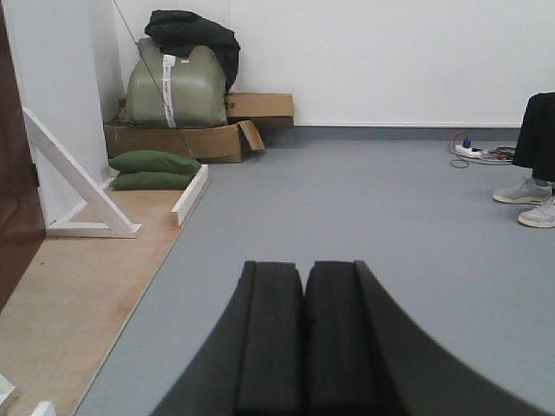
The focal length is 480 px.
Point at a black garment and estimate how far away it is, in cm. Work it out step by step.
Location: (176, 30)
Edges: (151, 14), (237, 65)
Apparent span = sqrt((237 - 151)^2 + (65 - 14)^2) = 100 px
Physical span ≈ 62.1 cm
Distance from the camera = focal length * physical span / apparent span = 480 * 62.1 / 100 = 298.1 cm
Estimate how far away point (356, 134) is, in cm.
349.8
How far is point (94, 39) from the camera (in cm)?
300.9
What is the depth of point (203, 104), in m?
2.884
